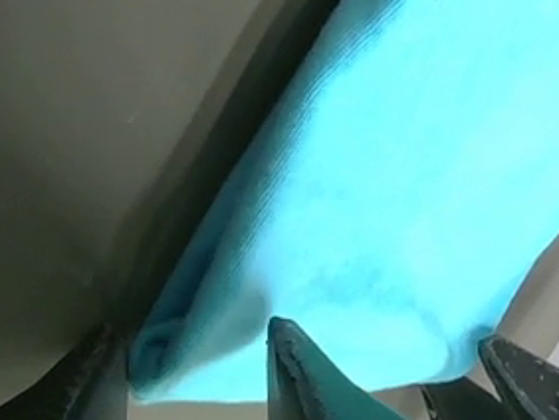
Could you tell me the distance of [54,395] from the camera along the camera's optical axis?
0.10 m

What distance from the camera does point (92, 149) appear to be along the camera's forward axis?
4.63 inches

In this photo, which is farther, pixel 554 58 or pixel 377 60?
pixel 554 58

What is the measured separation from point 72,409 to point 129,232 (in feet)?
0.15

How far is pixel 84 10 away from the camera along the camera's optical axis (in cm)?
10.3

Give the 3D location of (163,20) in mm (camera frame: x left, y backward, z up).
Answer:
(17, -115, 28)

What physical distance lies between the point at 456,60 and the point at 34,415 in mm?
113

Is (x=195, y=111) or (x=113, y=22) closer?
(x=113, y=22)

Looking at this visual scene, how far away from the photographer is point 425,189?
0.19m

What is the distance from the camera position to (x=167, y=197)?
13.7cm

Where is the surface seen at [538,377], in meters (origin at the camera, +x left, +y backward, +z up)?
(-0.100, -0.315, -0.066)

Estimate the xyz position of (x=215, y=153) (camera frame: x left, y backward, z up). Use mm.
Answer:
(12, -141, 10)

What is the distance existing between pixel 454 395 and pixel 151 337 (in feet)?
0.72

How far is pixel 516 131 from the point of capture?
0.21 m

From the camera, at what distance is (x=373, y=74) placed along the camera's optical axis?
0.475 ft

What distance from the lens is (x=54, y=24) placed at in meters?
0.10

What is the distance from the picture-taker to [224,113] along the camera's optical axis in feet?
0.45

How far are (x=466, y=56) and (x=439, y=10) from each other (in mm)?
21

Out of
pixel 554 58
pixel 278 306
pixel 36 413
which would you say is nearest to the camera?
pixel 36 413

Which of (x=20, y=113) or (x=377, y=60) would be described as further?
(x=377, y=60)

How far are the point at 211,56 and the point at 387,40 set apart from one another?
3.4cm

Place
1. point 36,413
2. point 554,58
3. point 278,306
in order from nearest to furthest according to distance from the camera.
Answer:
point 36,413
point 278,306
point 554,58

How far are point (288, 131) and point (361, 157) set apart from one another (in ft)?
0.08
